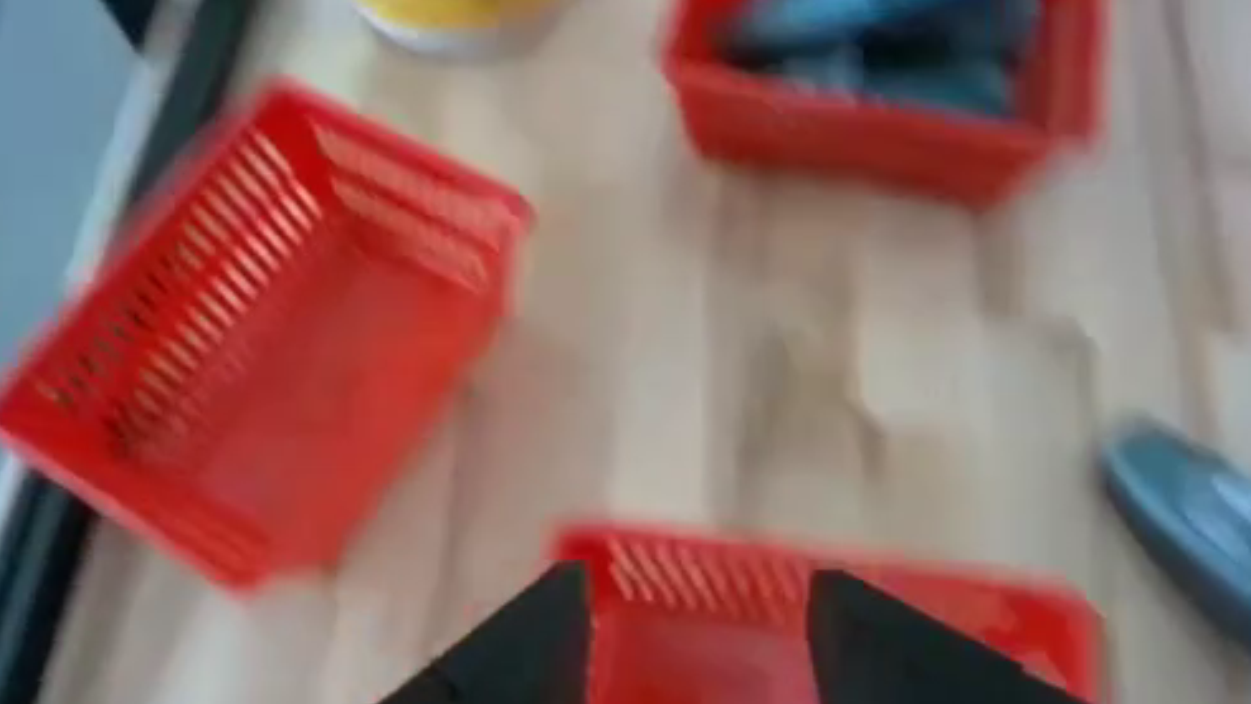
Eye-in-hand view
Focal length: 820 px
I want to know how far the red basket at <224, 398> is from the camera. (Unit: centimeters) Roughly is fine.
approx. 32 cm
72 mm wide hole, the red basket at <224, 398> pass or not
no
